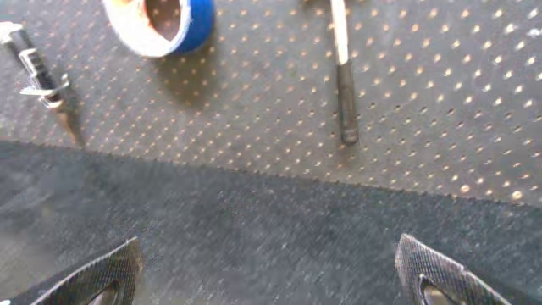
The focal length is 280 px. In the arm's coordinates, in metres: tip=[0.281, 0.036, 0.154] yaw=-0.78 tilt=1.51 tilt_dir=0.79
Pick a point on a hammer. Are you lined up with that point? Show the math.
Hammer: at (343, 71)
Where the gripper would land if it went straight down: below the picture
Error right in the picture ≈ 0.073 m
Error up in the picture ≈ 0.221 m
Picture right, in the arm's axes = (cos(yaw), sin(yaw)) = (cos(-0.78), sin(-0.78)) = (0.711, -0.703)
Picture up, in the arm's axes = (-sin(yaw), cos(yaw)) = (0.703, 0.711)
Move = error right × picture right + error up × picture up = 0.073 × (0.711, -0.703) + 0.221 × (0.703, 0.711) = (0.207, 0.106) m
Goal = tip + move = (0.281, 0.036) + (0.207, 0.106) = (0.488, 0.142) m
Distance to move = √(0.207² + 0.106²) = 0.233 m
Lined up (within 0.02 m)? 0.233 ≥ 0.02, so no
